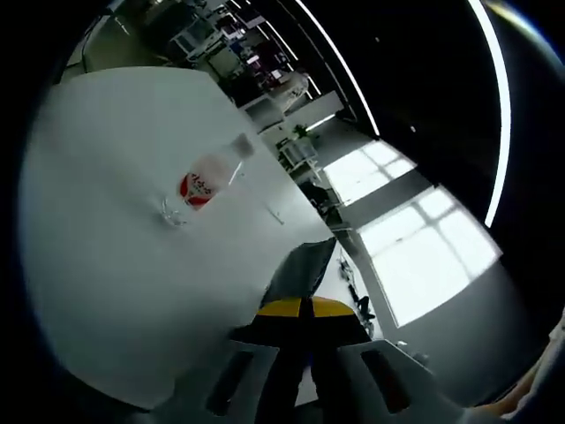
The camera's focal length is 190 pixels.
### Which is nearer in depth, the spot at 283,242 or the spot at 297,159?
the spot at 283,242

### Work out how far the spot at 220,356 is from the camera's viewpoint.
0.19 meters

### What's the range from the camera to the spot at 252,278?
0.36 meters

### Is the distance from the camera to the spot at 188,295 greater than the distance to the spot at 348,224?
no

### need distance the spot at 401,307 to the spot at 297,159
2.97 meters

### Depth estimate for the spot at 401,307, please.
1.94 meters

### need distance the spot at 348,224 to the spot at 252,278
2.01 meters

### distance from the spot at 188,295 to the spot at 220,356?
0.10 meters

